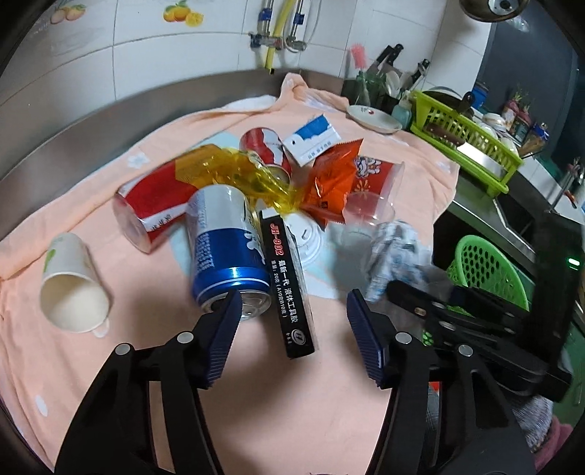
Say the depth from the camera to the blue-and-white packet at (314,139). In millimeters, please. 254mm
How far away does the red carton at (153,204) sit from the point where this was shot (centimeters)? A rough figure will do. 17cm
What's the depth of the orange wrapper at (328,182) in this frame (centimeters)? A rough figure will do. 23cm
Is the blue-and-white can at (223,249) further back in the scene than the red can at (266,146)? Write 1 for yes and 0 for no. 0
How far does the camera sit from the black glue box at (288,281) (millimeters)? 158mm
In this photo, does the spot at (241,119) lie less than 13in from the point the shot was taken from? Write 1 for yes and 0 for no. 0
